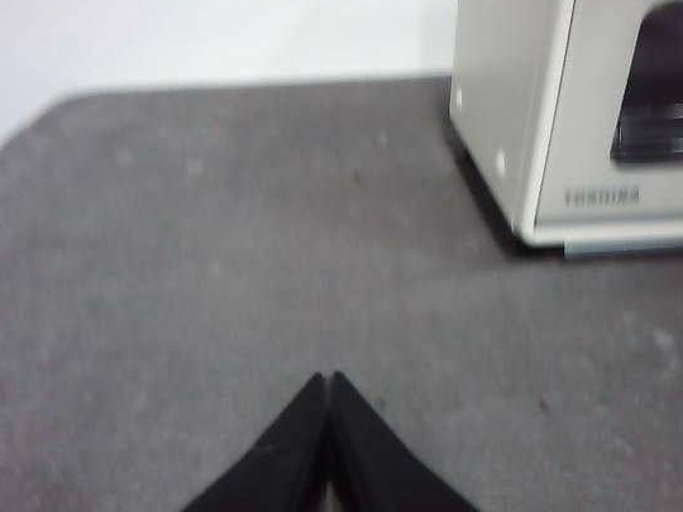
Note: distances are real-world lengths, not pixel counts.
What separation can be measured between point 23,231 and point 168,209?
0.104 m

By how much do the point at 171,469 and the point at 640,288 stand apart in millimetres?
272

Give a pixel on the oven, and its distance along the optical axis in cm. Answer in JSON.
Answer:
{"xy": [586, 97], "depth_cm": 28.8}

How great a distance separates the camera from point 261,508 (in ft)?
0.244

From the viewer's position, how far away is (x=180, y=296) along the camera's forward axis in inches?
13.68

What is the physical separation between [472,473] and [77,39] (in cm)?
65.9

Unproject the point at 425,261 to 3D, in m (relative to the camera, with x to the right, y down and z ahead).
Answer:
(0.054, 0.003, 0.370)

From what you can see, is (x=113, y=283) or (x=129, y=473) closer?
(x=129, y=473)

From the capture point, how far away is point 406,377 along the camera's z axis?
0.940ft

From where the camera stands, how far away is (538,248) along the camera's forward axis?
37.6 cm

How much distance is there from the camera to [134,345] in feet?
1.022

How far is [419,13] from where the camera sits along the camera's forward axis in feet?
2.226

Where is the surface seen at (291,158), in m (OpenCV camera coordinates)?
(-0.045, -0.087, 0.512)

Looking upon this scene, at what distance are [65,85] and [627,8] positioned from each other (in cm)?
64.4

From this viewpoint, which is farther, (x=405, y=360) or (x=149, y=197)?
(x=149, y=197)

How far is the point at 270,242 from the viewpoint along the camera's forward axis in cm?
39.6

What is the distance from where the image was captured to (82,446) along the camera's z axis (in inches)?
10.13

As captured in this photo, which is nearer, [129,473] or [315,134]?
[129,473]
